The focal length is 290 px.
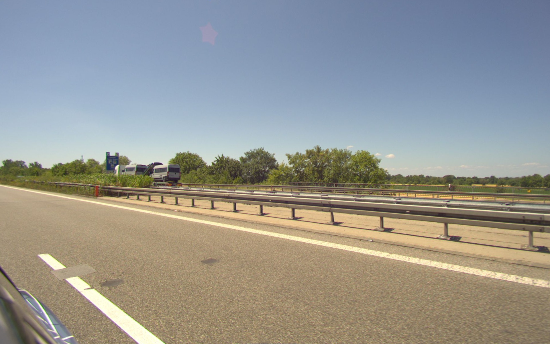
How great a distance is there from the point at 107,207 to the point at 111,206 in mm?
289

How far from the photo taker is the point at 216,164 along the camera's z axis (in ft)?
179

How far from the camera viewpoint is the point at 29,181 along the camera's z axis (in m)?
40.6

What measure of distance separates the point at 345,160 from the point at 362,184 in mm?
3496

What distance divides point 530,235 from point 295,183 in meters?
33.0

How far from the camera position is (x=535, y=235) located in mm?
6012

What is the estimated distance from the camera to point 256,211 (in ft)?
33.6

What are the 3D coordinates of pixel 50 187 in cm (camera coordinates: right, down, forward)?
(-2343, 173, 3046)

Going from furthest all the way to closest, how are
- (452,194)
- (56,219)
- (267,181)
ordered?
(267,181)
(452,194)
(56,219)

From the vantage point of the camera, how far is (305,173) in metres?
43.0

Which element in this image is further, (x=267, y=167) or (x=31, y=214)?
(x=267, y=167)

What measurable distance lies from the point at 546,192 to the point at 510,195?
2.26 metres

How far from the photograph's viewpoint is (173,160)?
69.8m

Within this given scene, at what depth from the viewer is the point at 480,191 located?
21962mm

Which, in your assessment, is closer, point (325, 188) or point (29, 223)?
point (29, 223)

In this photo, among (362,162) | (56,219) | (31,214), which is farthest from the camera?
(362,162)

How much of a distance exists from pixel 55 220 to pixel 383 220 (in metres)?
10.4

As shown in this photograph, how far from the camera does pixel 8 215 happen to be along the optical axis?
10.8 m

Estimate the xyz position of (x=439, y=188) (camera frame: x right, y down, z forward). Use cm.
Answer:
(1400, 142, 2363)

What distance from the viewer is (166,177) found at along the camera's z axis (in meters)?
39.3

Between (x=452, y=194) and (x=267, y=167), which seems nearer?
(x=452, y=194)

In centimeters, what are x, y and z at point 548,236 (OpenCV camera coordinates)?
(558, 129, 575)

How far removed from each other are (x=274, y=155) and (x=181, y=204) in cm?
3533
